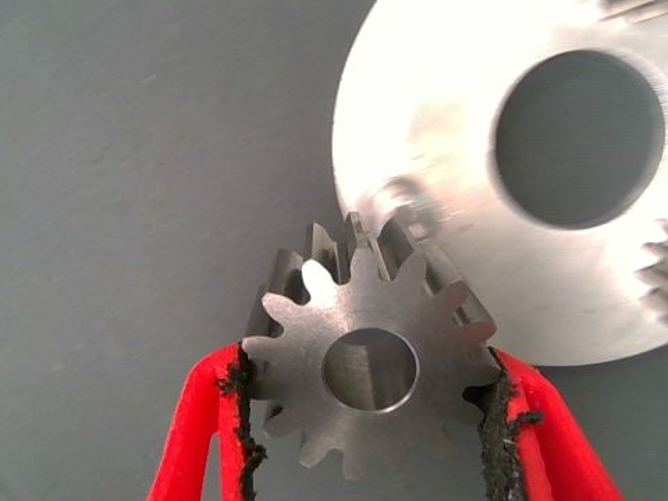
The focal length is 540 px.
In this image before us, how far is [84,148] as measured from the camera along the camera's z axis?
0.556 ft

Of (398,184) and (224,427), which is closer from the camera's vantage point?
(224,427)

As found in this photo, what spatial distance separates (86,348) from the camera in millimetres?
185

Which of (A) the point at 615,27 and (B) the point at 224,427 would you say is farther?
(A) the point at 615,27

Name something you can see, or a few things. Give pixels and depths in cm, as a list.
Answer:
- free carrier pin (390, 199): 16.7 cm

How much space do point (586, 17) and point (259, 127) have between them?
3.89 inches

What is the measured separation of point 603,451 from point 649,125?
109 mm

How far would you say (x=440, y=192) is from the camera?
0.545ft

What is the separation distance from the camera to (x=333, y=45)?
0.522 ft

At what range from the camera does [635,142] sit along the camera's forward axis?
6.50 inches

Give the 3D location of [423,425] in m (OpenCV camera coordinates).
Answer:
(0.015, 0.029, 0.091)

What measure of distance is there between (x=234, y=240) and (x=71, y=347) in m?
0.071

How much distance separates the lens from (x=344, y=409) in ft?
0.295

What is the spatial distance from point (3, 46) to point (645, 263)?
211 mm

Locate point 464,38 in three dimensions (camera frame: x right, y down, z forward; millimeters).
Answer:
(37, -61, 156)

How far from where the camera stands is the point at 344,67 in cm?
16.1

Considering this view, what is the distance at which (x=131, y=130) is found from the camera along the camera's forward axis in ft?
0.551

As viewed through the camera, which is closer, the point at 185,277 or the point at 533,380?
the point at 533,380
